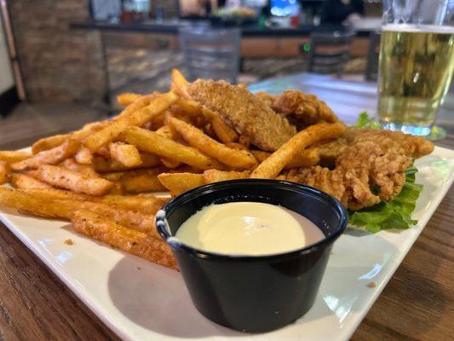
Query: Longest side of the dipping sauce — how long, in centimeters?
Result: about 5.3 cm
Query: Identify the one closer to the camera: the dipping sauce or the breaded chicken strip @ [375, 137].
Result: the dipping sauce
Query: How far from the breaded chicken strip @ [375, 137] is the dipping sauce @ [249, 229], in centimeters?
Result: about 11.8 cm
